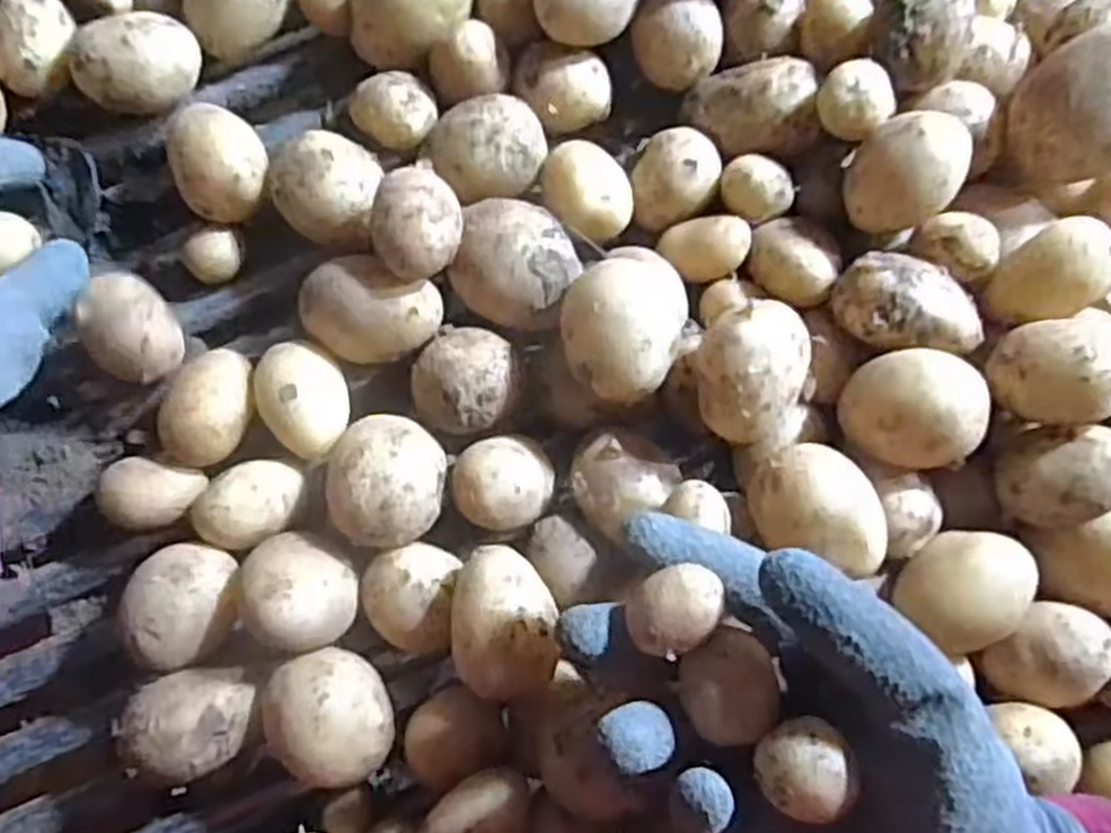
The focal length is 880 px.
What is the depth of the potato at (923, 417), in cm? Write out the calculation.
Edge pixels: (836, 409), (991, 409)
Physical size ≈ 6.1 cm
Apparent size = 991 − 836 = 155 px
Depth = focal length × physical size ÷ apparent size = 880 × 6.1 ÷ 155 = 34.6 cm
